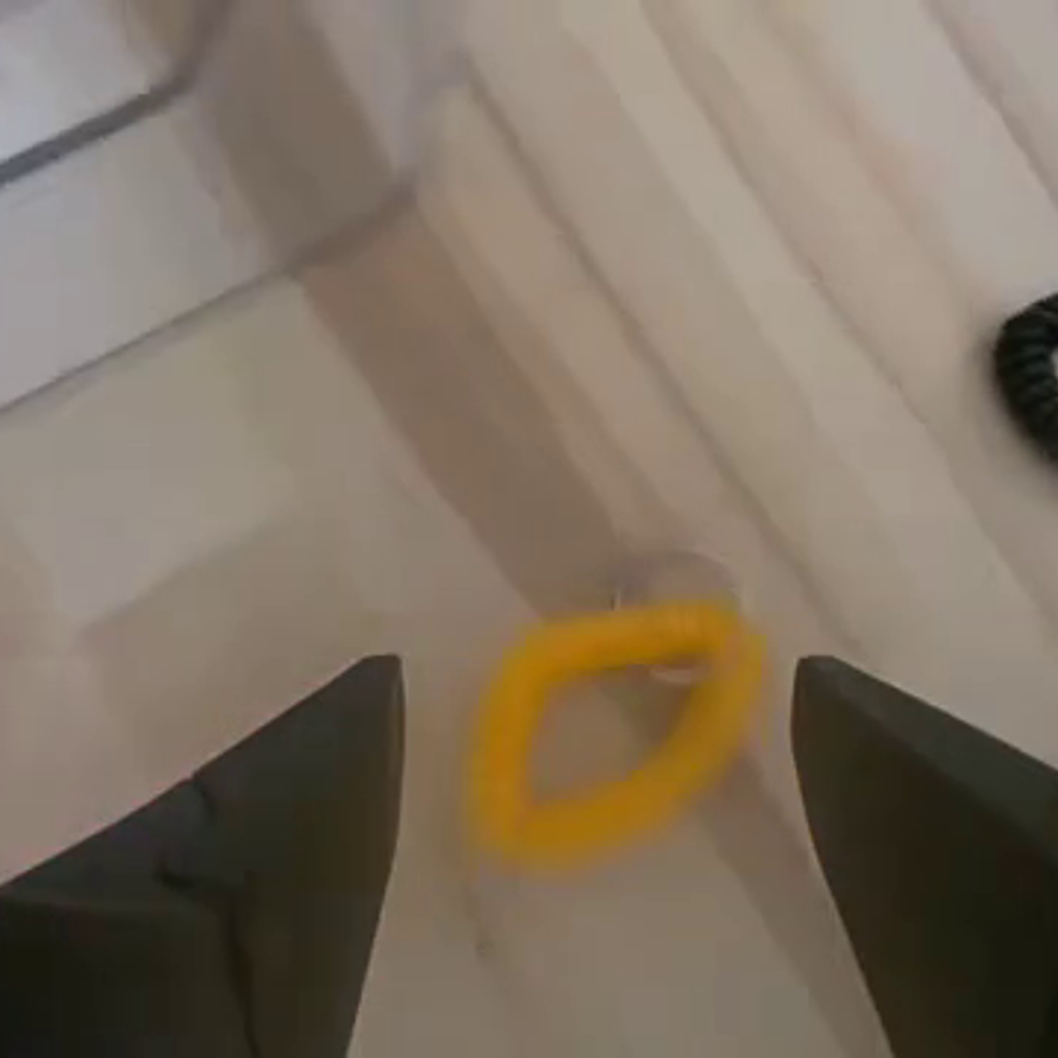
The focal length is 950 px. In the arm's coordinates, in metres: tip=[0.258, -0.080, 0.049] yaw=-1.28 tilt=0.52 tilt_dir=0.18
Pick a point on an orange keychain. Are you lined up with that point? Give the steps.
Orange keychain: at (548, 836)
Going straight down, the gripper lands at: (558, 690)
Offset right in the picture ~ -0.002 m
Offset up in the picture ~ -0.023 m
Picture right, in the arm's axes = (cos(yaw), sin(yaw)) = (cos(-1.28), sin(-1.28)) = (0.287, -0.958)
Picture up, in the arm's axes = (-sin(yaw), cos(yaw)) = (0.958, 0.287)
Move = offset right * picture right + offset up * picture up = -0.002 * (0.287, -0.958) + (-0.023) * (0.958, 0.287) = (-0.023, -0.005) m
Goal = tip + move = (0.258, -0.080) + (-0.023, -0.005) = (0.235, -0.085) m
Length of the move = sqrt((-0.023)**2 + (-0.005)**2) = 0.024 m
Lined up (within 0.02 m)? 0.024 >= 0.02, so no
